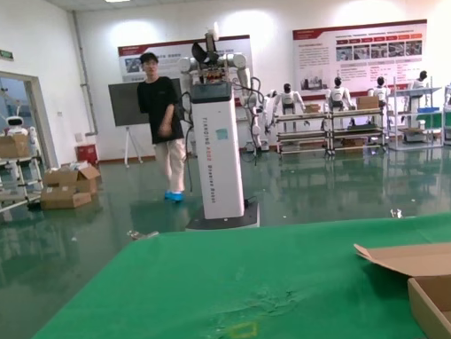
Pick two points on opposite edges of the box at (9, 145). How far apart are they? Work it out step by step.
True size ≈ 28.5 cm
Edge pixels: (9, 135), (11, 158)
Size in pixels = √((11 − 9)² + (158 − 135)²) = 23 px
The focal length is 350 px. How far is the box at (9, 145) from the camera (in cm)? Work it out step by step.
Depth = focal length × true size / size in pixels = 350 × 28.5 / 23 = 433.7 cm
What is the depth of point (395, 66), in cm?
651.9
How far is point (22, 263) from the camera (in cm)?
292.2
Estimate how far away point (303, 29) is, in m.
6.468
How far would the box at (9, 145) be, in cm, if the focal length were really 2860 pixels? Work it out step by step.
Depth = focal length × true size / size in pixels = 2860 × 28.5 / 23 = 3543.9 cm
